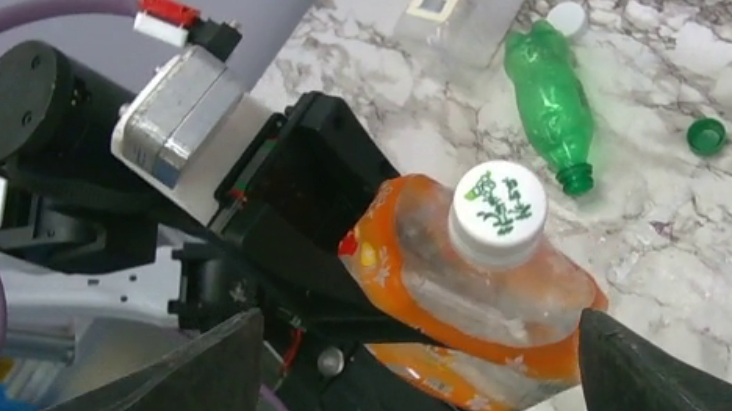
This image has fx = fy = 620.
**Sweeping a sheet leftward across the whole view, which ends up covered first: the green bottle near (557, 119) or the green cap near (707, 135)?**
the green cap

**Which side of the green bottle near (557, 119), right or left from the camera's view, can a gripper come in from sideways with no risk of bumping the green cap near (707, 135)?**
left

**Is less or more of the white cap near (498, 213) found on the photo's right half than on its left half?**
more

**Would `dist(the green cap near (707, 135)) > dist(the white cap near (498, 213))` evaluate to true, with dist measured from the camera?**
yes

